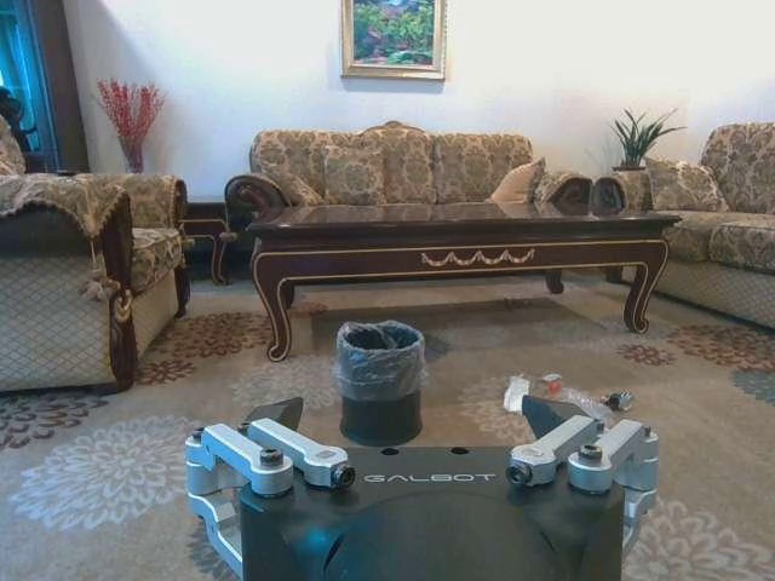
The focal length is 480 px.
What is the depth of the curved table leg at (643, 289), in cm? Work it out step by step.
Actual span ≈ 38.4 cm
Edges: (632, 331), (655, 245)
Apparent span = √((655 - 632)² + (331 - 245)²) = 89 px
Depth = focal length × actual span / apparent span = 480 × 38.4 / 89 = 207.1 cm
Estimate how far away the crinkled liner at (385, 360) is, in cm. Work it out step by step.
Actual span ≈ 22.7 cm
Edges: (336, 360), (424, 360)
Apparent span = 424 - 336 = 88 px
Depth = focal length × actual span / apparent span = 480 × 22.7 / 88 = 123.8 cm
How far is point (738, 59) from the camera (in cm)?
363.6
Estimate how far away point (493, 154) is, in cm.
354.2
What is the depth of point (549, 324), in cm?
218.6
